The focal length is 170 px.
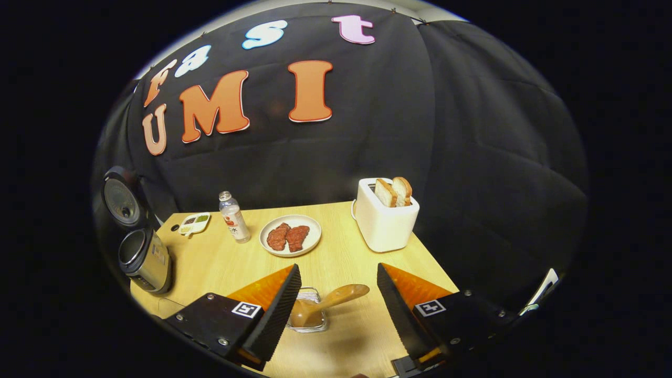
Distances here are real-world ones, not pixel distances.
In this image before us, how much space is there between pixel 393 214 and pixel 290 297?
32.2 cm

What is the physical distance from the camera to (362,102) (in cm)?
57.7

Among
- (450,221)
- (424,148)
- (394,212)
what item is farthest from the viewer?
(424,148)

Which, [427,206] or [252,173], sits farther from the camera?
[427,206]

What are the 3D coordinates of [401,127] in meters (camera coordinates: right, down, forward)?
(0.281, -0.319, 0.646)

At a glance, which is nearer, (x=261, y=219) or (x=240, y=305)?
(x=240, y=305)

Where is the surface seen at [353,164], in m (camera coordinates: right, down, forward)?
(0.069, -0.134, 0.704)

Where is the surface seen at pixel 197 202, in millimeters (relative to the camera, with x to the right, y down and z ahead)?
(-736, 63, 659)

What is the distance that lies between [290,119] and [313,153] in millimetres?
182

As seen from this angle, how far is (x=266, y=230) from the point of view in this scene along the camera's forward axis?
1.737ft

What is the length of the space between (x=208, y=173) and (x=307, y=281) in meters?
0.67

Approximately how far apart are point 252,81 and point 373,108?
1.676 ft

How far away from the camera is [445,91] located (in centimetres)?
50.1

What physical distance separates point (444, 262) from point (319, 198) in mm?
716

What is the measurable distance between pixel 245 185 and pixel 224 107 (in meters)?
0.40

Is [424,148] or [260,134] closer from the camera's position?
[260,134]

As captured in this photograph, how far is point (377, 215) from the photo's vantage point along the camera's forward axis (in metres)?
0.39

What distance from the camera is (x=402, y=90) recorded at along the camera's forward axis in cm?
56.0

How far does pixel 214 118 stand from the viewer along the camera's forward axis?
49.0cm

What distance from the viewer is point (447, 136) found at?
1.929 ft

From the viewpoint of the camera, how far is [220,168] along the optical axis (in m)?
0.61

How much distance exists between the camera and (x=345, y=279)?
364 mm

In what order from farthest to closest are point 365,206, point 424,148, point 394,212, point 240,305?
1. point 424,148
2. point 365,206
3. point 394,212
4. point 240,305
